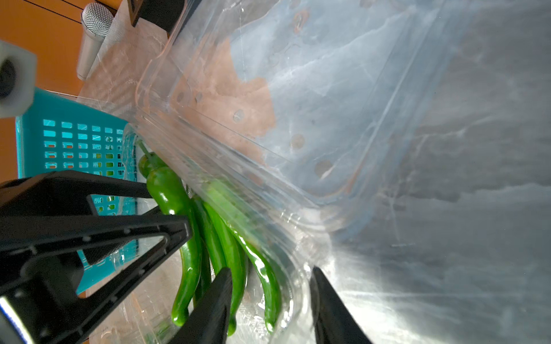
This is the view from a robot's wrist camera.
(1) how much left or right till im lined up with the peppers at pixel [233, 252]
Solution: Left 2.7cm
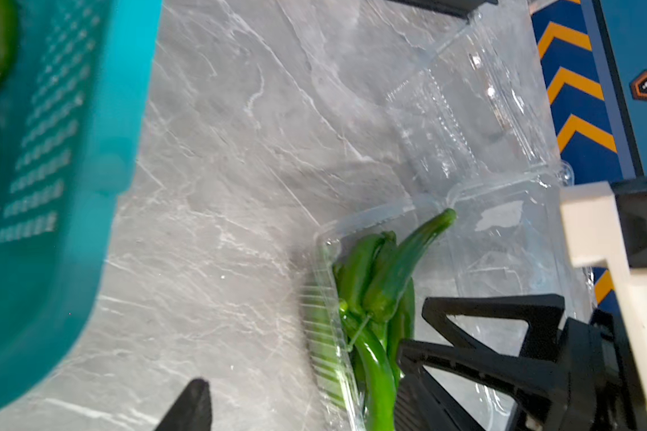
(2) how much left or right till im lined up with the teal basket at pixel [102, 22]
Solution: Left 7.3cm
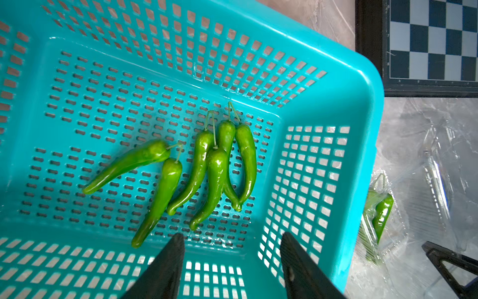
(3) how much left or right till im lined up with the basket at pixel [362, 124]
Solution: Right 11.0cm
